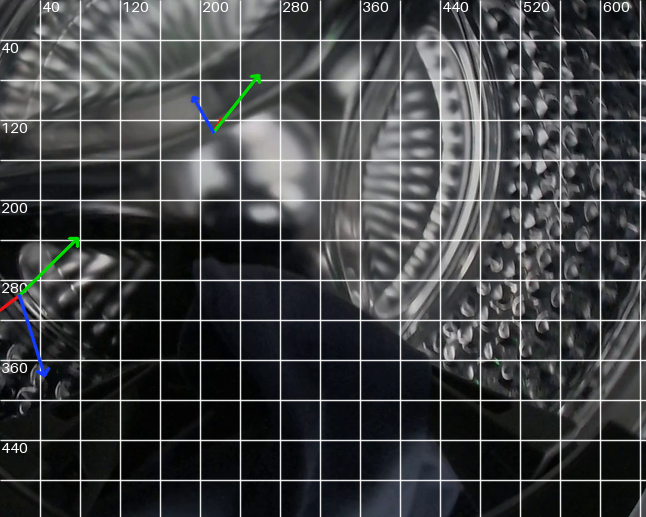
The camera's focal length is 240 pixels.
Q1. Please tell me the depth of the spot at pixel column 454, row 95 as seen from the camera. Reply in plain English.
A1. The depth is 18.7 cm.

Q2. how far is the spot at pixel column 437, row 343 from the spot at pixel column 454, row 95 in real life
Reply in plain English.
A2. Around 25.5 cm, point to point.

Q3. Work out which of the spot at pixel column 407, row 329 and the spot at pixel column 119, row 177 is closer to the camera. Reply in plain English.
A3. It looks like the spot at pixel column 119, row 177 is nearer.

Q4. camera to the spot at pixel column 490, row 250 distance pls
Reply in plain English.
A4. It's about 24.0 cm away.

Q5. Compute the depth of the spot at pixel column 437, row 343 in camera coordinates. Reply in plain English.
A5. Maybe 25.9 cm.

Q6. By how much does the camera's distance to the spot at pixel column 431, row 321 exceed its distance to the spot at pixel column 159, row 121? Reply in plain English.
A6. 18.0 cm, approximately.

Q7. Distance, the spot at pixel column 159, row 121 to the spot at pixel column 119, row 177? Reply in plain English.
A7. roughly 3.8 cm

